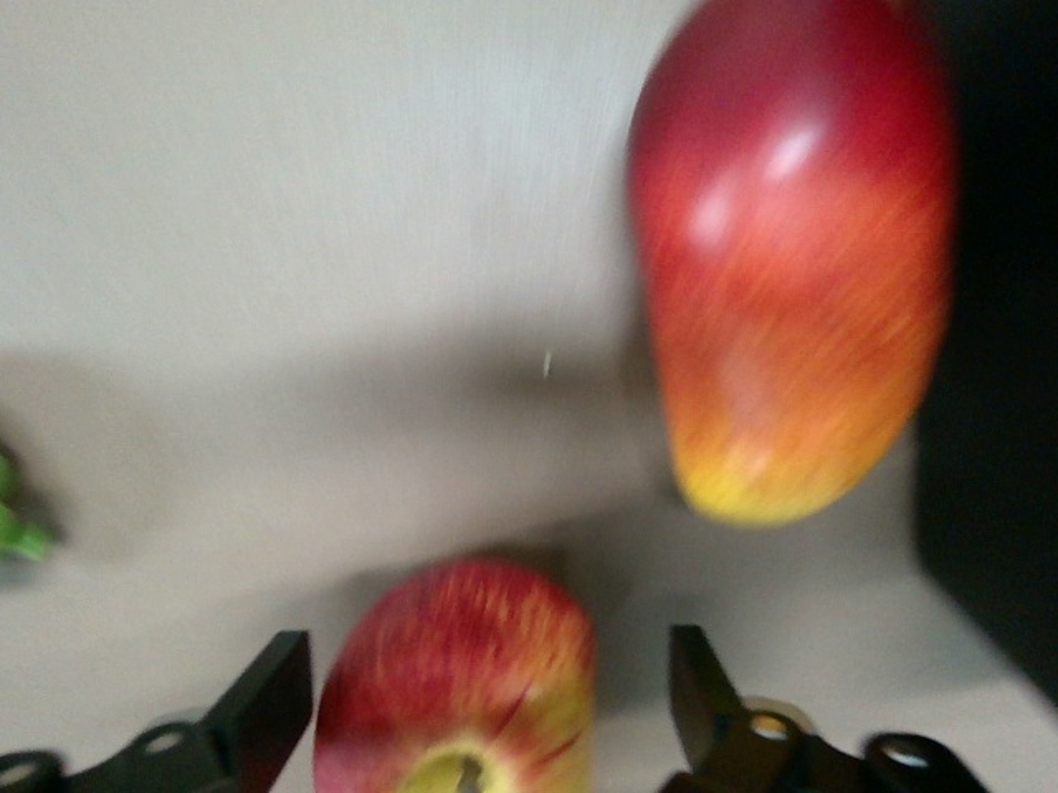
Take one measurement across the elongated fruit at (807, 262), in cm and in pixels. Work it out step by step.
Physical size: about 6.2 cm
Edges: (638, 262), (953, 262)
Size in pixels = 953 - 638 = 315 px
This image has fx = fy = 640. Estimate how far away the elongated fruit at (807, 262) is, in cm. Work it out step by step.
Distance from the camera = focal length * physical size / size in pixels = 640 * 6.2 / 315 = 12.6 cm
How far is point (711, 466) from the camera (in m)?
0.144
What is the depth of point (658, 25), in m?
0.156
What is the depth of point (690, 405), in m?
0.141
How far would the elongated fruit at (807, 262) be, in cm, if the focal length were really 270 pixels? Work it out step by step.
Distance from the camera = focal length * physical size / size in pixels = 270 * 6.2 / 315 = 5.3 cm
